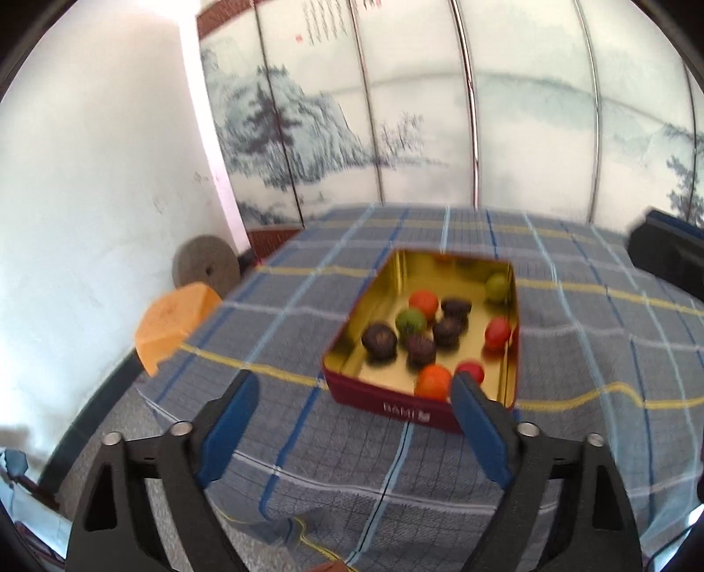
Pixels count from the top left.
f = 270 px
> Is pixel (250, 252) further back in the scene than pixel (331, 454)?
Yes.
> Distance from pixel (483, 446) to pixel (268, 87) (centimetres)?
157.1 cm.
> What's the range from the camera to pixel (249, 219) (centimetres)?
166.1 cm.
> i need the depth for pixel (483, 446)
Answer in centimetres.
6.8 cm.
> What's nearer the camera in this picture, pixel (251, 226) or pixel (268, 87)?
Pixel (268, 87).
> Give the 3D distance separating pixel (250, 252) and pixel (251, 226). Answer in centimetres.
21.9 cm.
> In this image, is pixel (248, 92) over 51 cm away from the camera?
Yes.
